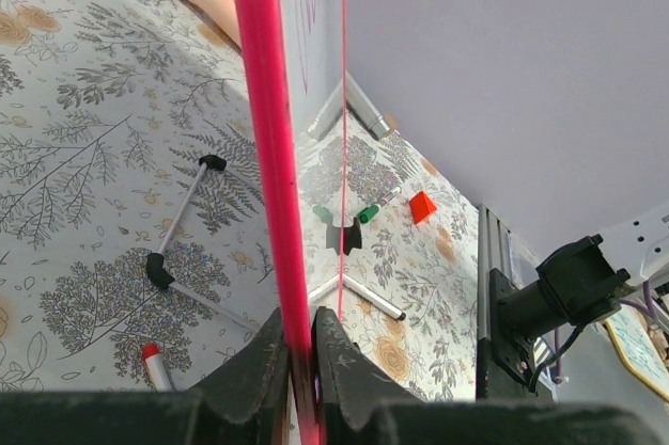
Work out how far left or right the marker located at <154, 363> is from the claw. Left: 0.084 m.
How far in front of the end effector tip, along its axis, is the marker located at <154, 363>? 0.039 m.
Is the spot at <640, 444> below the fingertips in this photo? Yes.
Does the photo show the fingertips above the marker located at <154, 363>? Yes.
